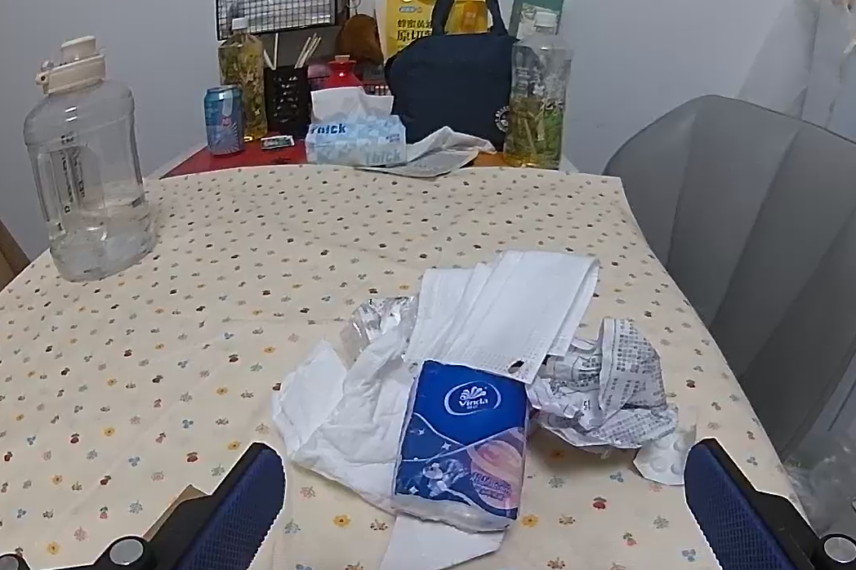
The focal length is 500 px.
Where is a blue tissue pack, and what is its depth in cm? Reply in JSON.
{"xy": [465, 443], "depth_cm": 20.7}
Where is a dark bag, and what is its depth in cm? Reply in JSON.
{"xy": [453, 69], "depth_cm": 70.7}
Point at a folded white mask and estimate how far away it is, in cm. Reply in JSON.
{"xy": [512, 307], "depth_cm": 27.2}
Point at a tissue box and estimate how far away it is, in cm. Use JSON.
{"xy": [356, 140], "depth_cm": 63.5}
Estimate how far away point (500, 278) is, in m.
0.290
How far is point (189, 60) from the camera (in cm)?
91.4
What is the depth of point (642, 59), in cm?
102.4
